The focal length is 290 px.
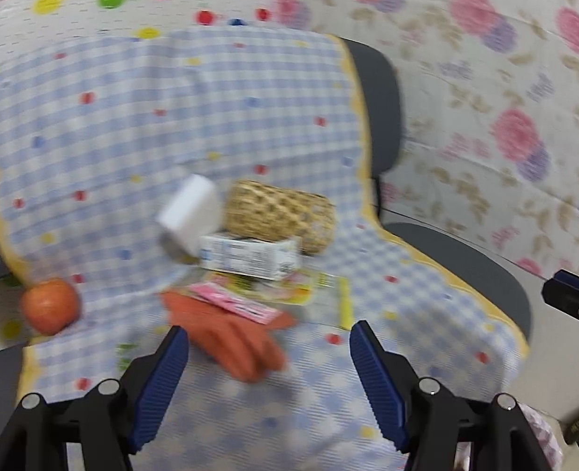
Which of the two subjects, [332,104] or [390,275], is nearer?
[390,275]

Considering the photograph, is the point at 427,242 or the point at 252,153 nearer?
the point at 252,153

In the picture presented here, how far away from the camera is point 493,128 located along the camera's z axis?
18.44 inches

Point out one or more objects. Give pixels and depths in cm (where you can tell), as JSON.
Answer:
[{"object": "blue checked tablecloth", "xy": [119, 137], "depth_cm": 27.7}, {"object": "yellow wrapper", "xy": [316, 293], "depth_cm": 32.8}, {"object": "small white carton", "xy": [250, 256], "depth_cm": 31.7}, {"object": "orange rubber glove", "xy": [231, 345], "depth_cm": 22.0}, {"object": "pink bin bag", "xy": [544, 429]}, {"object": "pink packet", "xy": [236, 305], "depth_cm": 27.4}]

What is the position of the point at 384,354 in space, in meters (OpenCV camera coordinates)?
(0.033, 0.039, 0.088)

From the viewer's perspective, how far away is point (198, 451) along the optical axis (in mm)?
162

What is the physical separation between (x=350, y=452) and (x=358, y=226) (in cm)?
39.2

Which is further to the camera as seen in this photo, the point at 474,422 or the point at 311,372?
the point at 311,372

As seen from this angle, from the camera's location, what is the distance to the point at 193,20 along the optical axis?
18.23 inches

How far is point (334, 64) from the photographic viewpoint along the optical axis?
0.429 m

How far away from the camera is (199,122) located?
0.342 m

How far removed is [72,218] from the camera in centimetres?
26.8

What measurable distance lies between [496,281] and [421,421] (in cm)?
42.0

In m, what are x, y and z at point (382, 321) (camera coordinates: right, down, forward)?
(0.105, 0.095, 0.303)

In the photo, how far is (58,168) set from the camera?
0.243 meters

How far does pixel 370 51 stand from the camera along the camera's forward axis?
46.6 centimetres

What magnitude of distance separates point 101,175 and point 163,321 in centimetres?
18.2

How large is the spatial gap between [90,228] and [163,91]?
0.190 metres
